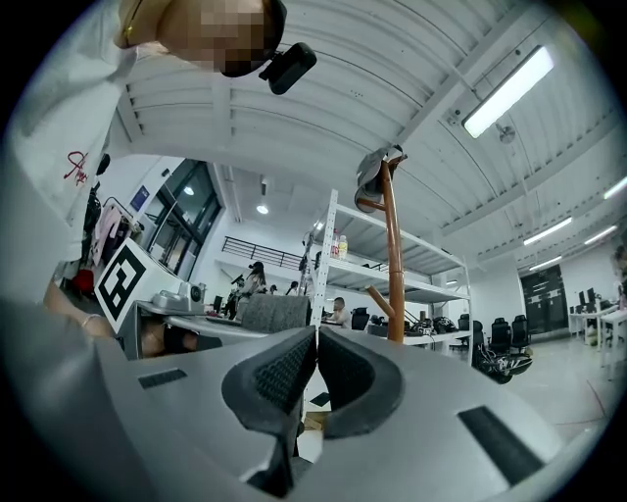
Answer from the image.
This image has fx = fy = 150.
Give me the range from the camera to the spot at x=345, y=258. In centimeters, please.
85.9 centimeters
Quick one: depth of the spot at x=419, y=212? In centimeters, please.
206.2 centimeters
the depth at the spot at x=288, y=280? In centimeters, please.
572.2 centimeters
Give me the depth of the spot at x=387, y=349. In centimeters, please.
6.8 centimeters
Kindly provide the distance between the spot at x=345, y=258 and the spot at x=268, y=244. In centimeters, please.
556.1 centimeters
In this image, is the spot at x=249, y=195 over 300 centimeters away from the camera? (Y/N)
Y
